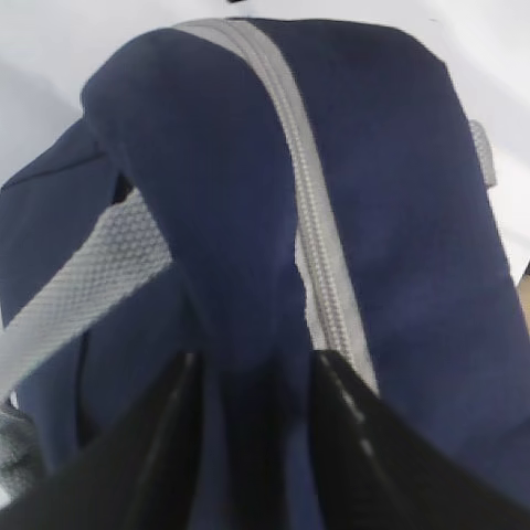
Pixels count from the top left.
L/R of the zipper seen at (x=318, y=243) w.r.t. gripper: right
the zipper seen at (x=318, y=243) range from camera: 12.6cm
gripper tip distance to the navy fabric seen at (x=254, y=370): 1.2cm
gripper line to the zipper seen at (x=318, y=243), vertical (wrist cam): 3.2cm up
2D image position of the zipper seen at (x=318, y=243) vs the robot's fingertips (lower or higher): higher
